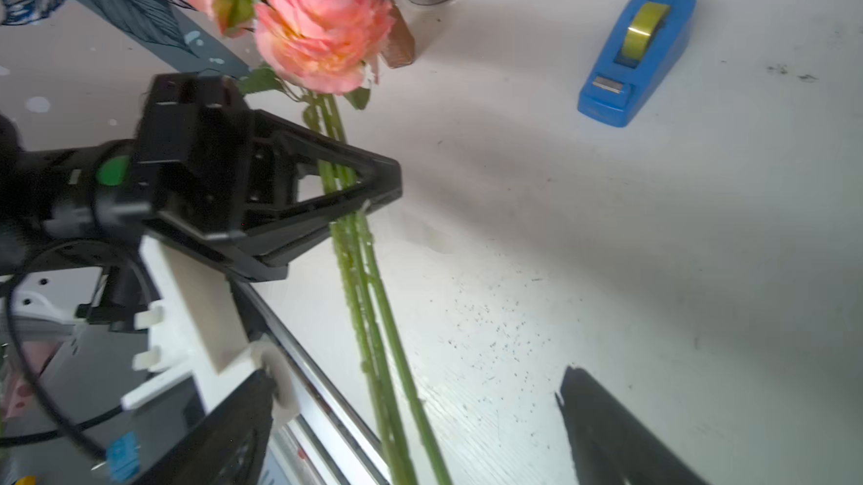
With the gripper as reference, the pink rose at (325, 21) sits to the left.
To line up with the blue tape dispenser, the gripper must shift right.
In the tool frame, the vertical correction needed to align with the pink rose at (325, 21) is 9 centimeters up.
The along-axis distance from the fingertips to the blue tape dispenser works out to 26 centimeters.
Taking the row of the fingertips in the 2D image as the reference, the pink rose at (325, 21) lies above it.
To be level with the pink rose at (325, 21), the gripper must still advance 12 centimeters.
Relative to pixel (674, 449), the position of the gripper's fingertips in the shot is higher.
